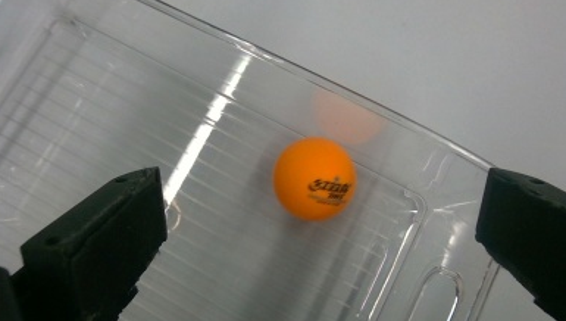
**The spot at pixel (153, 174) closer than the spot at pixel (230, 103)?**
Yep

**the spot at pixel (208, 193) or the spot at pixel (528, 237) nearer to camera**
The spot at pixel (528, 237)

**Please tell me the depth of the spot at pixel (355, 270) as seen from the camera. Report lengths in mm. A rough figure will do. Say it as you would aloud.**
One hundred seventy-six millimetres

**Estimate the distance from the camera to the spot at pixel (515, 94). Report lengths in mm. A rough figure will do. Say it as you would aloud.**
One hundred eighty-eight millimetres

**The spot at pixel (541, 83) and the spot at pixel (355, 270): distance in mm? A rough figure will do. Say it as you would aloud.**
One hundred sixty millimetres

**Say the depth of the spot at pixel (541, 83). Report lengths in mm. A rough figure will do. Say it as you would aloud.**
One hundred eighty-eight millimetres

